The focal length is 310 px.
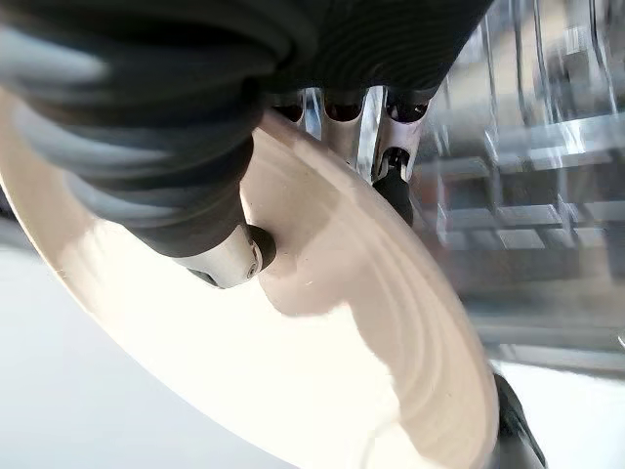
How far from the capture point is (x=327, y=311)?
0.477 feet

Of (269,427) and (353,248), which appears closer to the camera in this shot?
(353,248)

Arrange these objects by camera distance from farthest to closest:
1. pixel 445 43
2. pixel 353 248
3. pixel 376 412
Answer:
pixel 376 412, pixel 353 248, pixel 445 43

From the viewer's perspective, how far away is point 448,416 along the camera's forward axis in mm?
115

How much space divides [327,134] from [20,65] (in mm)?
90

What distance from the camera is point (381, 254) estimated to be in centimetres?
9.7

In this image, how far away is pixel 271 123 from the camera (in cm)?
7.2

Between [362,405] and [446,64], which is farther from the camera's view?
[362,405]

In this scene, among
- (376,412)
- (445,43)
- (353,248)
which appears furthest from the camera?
(376,412)

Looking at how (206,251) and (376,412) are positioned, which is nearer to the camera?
(206,251)

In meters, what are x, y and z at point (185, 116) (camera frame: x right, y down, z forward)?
(-0.019, -0.022, 0.051)

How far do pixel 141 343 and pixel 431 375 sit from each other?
0.18 meters

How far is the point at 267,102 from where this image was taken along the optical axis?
7.1 centimetres

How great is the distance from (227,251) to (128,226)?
0.03 meters

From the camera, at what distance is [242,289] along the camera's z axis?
0.587 feet

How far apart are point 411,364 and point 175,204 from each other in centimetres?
10.6

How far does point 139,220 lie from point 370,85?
66 millimetres

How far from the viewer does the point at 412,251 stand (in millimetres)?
75

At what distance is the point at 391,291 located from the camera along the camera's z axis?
0.350ft

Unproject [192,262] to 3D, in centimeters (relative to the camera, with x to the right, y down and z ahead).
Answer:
(-2.9, 0.4, 8.6)

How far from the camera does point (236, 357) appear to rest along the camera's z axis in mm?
204

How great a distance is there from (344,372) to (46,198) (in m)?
0.18

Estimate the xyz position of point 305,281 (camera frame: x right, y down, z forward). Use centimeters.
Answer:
(0.4, 1.5, 14.4)
